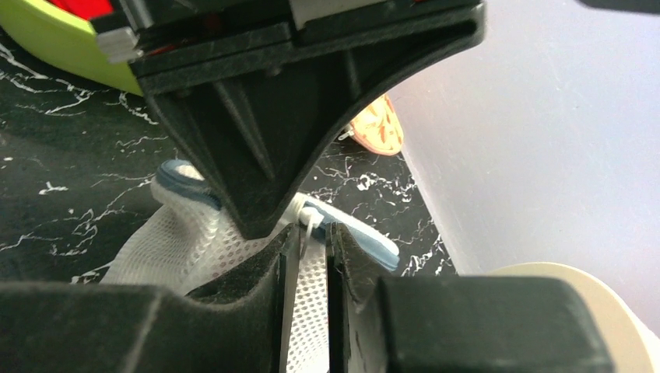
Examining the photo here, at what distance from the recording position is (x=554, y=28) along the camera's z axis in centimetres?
53.5

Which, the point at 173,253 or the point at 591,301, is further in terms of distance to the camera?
the point at 591,301

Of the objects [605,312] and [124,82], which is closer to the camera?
[124,82]

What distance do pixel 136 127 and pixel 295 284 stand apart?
0.247 metres

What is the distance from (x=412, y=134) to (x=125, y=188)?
55.2 cm

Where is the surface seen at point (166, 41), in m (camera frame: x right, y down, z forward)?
(-0.044, -0.039, 0.089)

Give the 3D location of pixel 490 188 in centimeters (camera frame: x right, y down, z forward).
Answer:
(29.9, -0.3, 62.7)

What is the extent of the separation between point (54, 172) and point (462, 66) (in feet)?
2.048

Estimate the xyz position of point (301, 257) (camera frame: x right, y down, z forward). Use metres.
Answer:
(-0.012, 0.029, 0.146)

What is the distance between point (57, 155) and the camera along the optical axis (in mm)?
250

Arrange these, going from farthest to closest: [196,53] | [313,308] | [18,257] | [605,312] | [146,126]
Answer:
[605,312], [146,126], [18,257], [313,308], [196,53]

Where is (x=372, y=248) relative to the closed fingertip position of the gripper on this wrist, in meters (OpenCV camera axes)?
(0.029, 0.011, 0.016)

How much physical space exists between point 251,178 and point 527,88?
1.954 feet

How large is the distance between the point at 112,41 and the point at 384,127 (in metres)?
0.477

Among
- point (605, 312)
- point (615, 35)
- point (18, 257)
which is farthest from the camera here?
point (615, 35)

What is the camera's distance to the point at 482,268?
2.162 feet

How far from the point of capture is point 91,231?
247 mm

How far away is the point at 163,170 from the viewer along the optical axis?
0.158 meters

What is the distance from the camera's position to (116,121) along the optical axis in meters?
0.291

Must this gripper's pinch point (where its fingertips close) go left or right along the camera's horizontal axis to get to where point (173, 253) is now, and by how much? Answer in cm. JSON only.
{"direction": "left", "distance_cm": 6.6}

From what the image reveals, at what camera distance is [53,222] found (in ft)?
0.764

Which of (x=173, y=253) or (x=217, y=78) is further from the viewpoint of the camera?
(x=173, y=253)

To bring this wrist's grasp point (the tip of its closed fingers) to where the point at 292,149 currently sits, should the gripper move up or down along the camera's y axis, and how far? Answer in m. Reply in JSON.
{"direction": "up", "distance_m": 0.032}

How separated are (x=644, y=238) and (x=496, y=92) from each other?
32.1 centimetres

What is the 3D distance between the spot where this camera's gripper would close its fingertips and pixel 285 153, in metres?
0.041

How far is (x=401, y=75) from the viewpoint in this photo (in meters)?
0.097

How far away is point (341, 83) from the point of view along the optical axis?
0.343 ft
